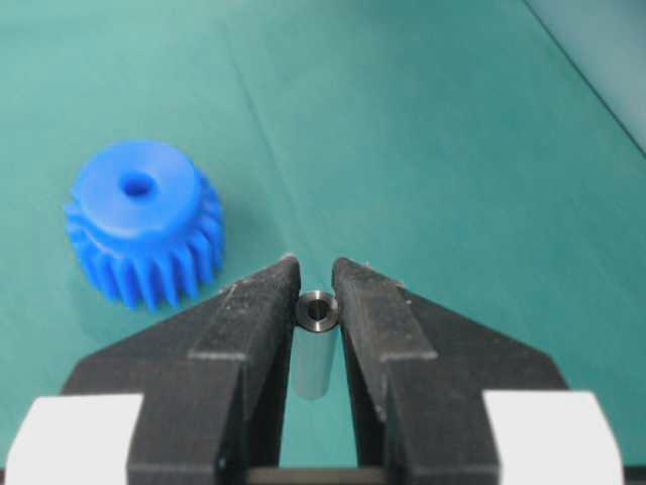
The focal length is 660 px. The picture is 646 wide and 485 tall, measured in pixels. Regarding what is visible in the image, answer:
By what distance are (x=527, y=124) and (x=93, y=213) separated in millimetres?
244

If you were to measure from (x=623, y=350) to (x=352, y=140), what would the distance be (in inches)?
6.64

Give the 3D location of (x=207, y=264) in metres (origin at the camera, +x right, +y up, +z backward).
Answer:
(-0.047, -0.005, -0.279)

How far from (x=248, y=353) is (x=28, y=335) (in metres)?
0.21

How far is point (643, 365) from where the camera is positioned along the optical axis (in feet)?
0.94

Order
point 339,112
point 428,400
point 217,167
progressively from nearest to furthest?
point 428,400 < point 217,167 < point 339,112

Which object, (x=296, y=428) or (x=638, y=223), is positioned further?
(x=638, y=223)

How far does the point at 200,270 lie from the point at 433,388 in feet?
0.69

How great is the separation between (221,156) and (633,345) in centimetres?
21.7

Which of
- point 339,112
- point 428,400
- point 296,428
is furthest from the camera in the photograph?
point 339,112

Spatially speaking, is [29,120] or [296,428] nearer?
[296,428]

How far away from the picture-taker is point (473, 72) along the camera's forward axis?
1.300 feet

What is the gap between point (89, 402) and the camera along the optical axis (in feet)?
0.25

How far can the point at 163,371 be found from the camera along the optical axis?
8.4 cm

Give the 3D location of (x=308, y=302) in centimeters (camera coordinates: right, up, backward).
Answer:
(-0.2, -1.1, -14.4)

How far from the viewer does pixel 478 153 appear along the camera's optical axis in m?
0.36

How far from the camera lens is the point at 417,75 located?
0.39 m

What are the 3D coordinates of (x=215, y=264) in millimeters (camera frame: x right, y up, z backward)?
(-46, -5, -290)

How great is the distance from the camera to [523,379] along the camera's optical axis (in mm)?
82

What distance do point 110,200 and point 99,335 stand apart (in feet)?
0.19

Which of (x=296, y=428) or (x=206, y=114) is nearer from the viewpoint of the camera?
(x=296, y=428)

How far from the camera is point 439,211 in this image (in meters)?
0.33

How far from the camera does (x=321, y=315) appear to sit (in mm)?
144
